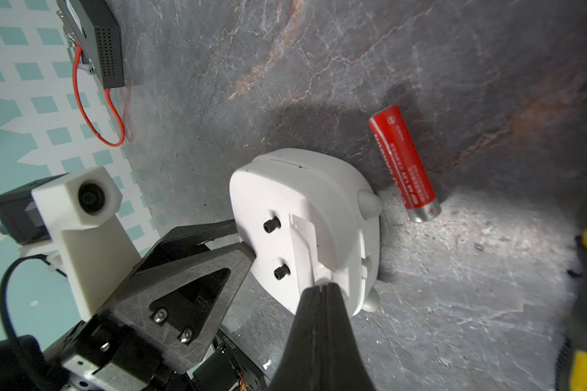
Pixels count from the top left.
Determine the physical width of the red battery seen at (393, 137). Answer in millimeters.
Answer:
Around 13 millimeters
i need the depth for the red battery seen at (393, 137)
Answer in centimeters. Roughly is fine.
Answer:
Around 10 centimeters
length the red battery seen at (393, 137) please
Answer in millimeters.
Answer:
Around 47 millimeters
